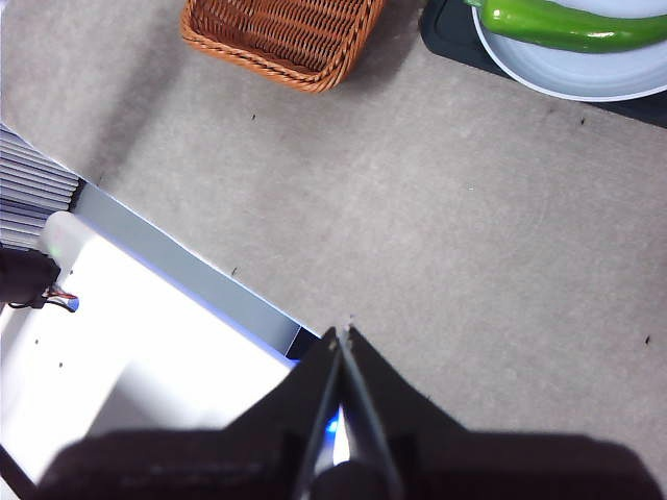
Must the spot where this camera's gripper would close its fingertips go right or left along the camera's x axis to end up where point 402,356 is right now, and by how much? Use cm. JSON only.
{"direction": "right", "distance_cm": 5.1}

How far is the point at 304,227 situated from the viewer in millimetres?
441

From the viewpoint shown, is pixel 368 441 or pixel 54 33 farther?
pixel 54 33

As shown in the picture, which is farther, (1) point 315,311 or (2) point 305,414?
(1) point 315,311

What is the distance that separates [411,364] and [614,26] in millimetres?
291

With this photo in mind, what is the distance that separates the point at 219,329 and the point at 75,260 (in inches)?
8.78

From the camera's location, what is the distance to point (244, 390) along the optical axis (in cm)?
45.3

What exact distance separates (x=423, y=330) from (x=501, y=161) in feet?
0.495

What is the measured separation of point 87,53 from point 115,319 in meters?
0.338

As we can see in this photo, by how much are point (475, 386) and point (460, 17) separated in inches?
12.16

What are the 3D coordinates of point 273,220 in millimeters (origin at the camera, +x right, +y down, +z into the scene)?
(-66, -27, 455)

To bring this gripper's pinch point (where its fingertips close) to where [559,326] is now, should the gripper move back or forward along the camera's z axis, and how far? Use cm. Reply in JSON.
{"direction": "forward", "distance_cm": 21.4}

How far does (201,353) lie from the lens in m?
0.475

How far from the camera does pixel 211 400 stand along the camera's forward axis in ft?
1.515

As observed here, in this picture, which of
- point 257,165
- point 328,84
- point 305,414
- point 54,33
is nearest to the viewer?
point 305,414

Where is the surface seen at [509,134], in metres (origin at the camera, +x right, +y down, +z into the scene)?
(0.135, -0.092, 0.380)

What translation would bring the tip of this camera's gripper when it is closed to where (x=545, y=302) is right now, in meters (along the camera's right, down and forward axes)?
(0.153, 0.015, 0.220)

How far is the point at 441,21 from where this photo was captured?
41.1 centimetres

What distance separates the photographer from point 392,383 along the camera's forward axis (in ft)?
0.314

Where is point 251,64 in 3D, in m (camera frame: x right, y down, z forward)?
(-0.080, -0.164, 0.418)

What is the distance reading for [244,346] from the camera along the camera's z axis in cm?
46.0

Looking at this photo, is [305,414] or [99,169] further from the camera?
[99,169]

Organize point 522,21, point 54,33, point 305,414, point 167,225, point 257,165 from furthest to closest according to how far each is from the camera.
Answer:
1. point 54,33
2. point 167,225
3. point 257,165
4. point 522,21
5. point 305,414

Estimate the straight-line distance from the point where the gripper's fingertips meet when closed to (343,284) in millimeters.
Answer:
284

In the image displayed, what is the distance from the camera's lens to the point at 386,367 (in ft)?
0.342

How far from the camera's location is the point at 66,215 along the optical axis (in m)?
0.595

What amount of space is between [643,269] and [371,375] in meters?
0.312
